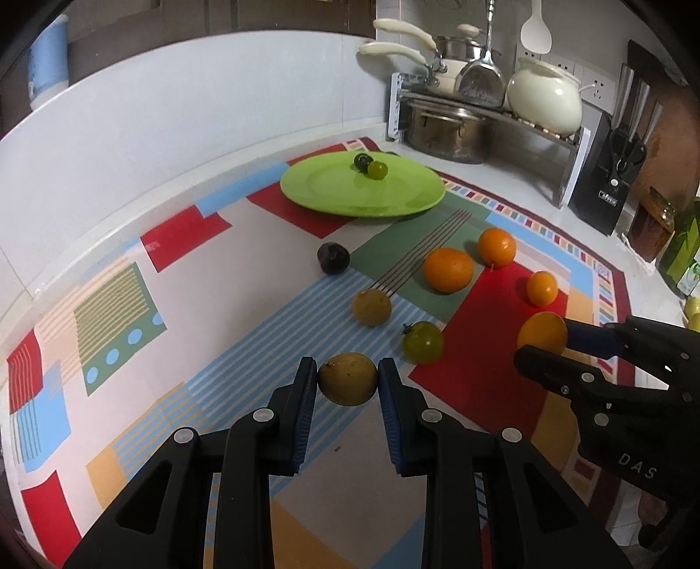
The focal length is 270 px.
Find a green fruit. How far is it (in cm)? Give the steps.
Pixel: (421, 342)
Opposite edges: (422, 321), (422, 364)
Size in the image = 364 - 321 = 43 px
Physical size ~ 2.8 cm
Depth = focal length * physical size / size in the image = 270 * 2.8 / 43 = 17.6 cm
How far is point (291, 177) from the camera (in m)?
0.341
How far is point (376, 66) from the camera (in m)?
0.402
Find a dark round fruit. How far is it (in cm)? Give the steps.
Pixel: (334, 258)
Opposite edges: (328, 242), (340, 273)
Size in the image = sqrt((340 - 328)**2 + (273 - 242)**2) = 33 px
Physical size ~ 2.8 cm
Depth = focal length * physical size / size in the image = 270 * 2.8 / 33 = 22.9 cm
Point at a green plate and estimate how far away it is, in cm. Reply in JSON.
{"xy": [324, 182], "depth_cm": 35.3}
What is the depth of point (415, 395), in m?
0.089
